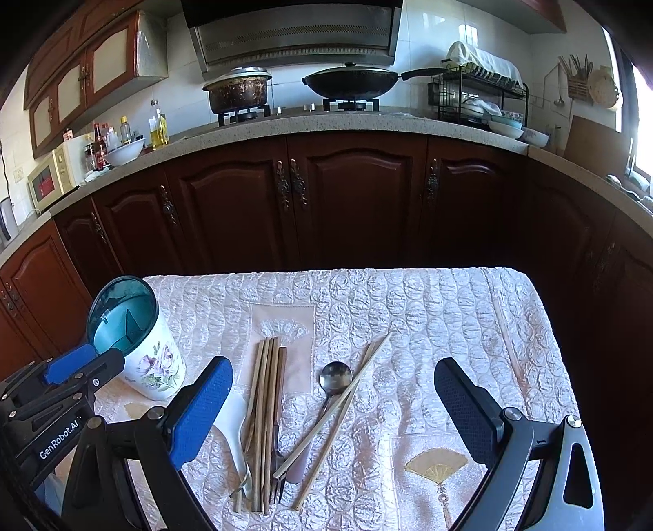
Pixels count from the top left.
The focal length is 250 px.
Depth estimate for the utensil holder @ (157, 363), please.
24.5 centimeters
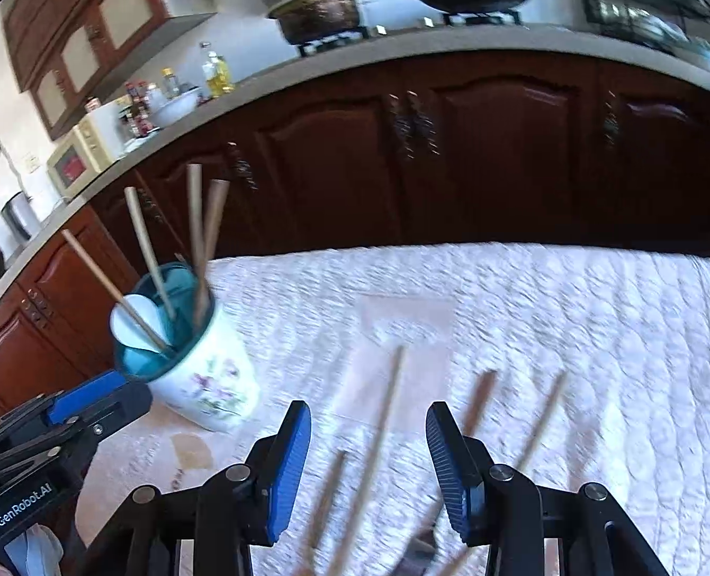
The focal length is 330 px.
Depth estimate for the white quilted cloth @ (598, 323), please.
23.6 centimeters
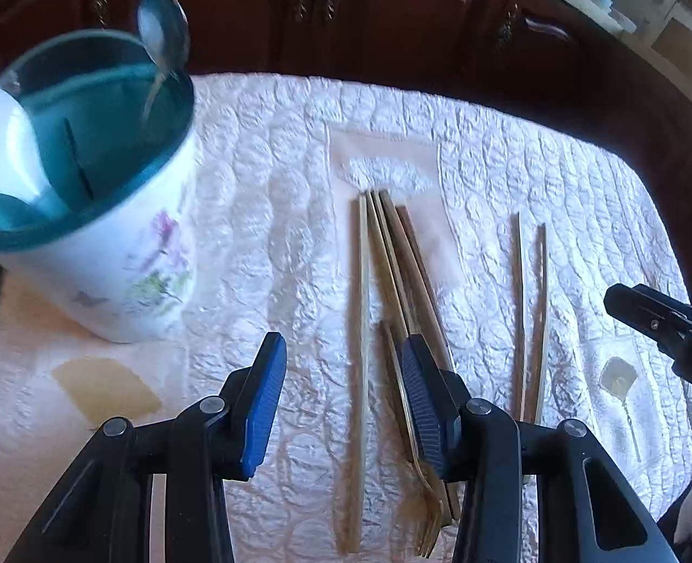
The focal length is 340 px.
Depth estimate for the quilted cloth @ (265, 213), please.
23.0 centimeters
